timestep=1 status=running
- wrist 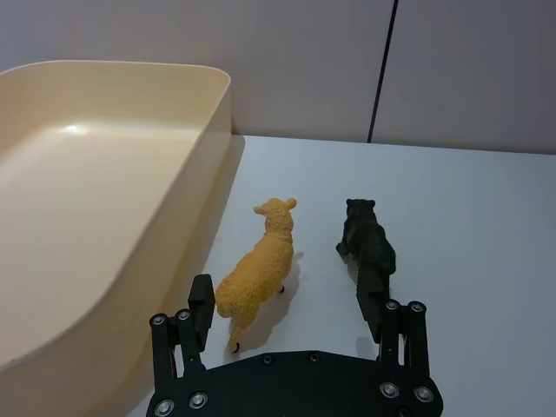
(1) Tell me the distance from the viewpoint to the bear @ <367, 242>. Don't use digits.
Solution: two hundred eighteen millimetres
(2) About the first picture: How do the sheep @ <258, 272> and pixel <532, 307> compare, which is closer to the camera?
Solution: the sheep @ <258, 272>
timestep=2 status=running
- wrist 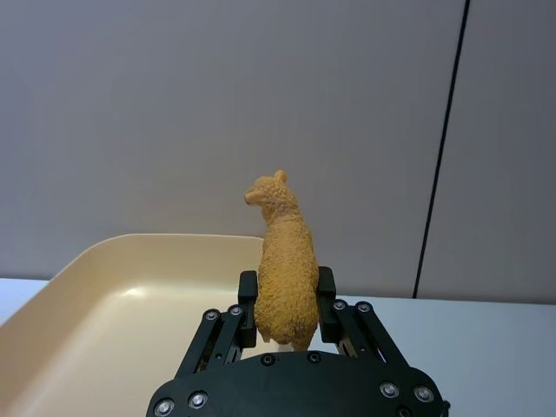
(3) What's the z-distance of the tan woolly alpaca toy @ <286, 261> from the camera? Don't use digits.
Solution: one hundred sixty-one millimetres
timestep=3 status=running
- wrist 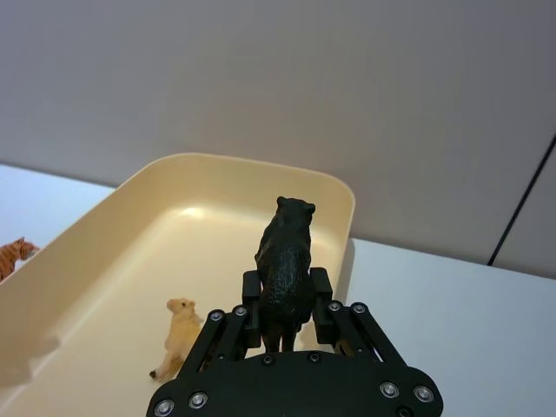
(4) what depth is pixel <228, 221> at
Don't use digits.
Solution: four hundred thirty-three millimetres
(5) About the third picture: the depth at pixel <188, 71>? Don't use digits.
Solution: three hundred fifty millimetres
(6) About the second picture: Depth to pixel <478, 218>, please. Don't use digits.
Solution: three hundred sixty-three millimetres
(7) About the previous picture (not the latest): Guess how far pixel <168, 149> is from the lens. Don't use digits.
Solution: three hundred sixty-nine millimetres
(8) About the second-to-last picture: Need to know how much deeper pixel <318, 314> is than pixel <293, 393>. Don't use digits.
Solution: fifty-three millimetres
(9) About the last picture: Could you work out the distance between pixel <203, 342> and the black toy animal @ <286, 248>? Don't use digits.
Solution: fifty-six millimetres
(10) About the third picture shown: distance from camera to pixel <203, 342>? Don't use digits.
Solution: one hundred thirty-eight millimetres
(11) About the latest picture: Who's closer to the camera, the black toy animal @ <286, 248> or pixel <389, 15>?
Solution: the black toy animal @ <286, 248>
